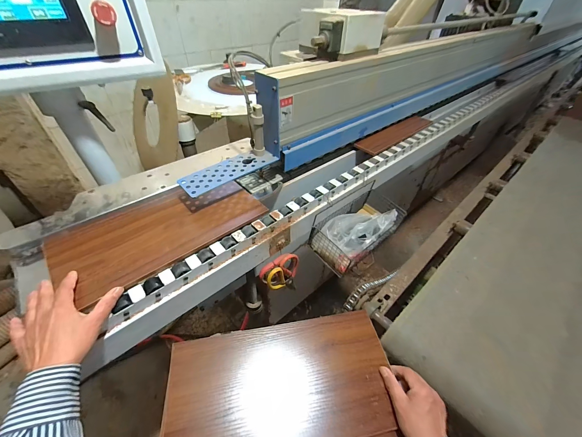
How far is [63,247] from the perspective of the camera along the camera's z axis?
0.458 metres

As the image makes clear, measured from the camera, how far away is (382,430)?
0.400 metres

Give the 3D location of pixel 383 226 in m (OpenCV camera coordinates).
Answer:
(0.232, 0.021, 0.626)

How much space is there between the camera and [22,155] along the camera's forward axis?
1.405m

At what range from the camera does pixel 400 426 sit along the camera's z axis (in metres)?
0.389

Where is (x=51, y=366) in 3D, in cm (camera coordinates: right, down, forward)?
(-29.9, 18.4, 31.0)

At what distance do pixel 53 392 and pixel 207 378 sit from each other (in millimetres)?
194

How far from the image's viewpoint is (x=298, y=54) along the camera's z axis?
737 millimetres

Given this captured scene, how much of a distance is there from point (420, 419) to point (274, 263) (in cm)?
38.3

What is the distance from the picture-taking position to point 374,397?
0.429 m

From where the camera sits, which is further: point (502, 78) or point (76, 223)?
point (502, 78)

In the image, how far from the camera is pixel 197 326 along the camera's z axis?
4.253 feet

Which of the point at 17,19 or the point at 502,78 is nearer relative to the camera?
the point at 17,19

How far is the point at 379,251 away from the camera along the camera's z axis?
1811mm

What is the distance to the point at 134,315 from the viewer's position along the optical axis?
0.414 metres

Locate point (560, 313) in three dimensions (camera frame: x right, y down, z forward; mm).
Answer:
(790, 278, 731)

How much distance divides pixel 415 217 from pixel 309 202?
167.8 cm

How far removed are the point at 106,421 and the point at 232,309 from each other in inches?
25.64

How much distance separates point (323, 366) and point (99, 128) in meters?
2.077

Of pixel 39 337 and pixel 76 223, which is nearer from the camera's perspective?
pixel 39 337

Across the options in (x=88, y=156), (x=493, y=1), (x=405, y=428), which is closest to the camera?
(x=405, y=428)

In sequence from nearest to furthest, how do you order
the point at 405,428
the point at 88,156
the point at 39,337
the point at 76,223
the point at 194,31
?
1. the point at 39,337
2. the point at 405,428
3. the point at 76,223
4. the point at 88,156
5. the point at 194,31

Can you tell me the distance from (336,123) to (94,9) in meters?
0.563
